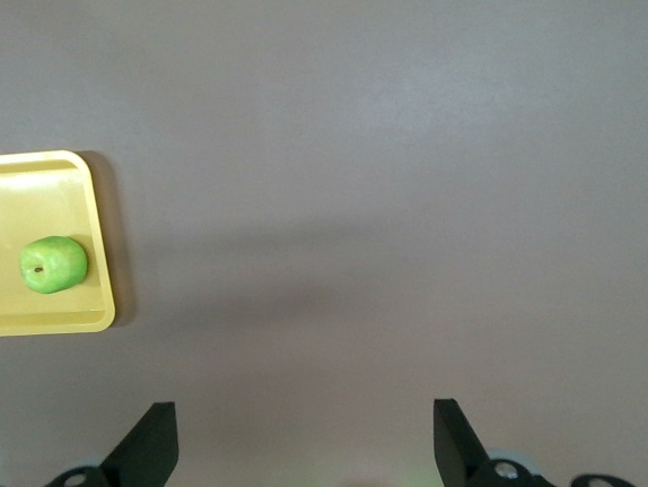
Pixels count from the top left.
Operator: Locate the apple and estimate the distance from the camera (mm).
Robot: <53, 263>, 589 millimeters
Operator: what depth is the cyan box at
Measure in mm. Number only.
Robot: not in the image
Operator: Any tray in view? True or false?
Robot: true
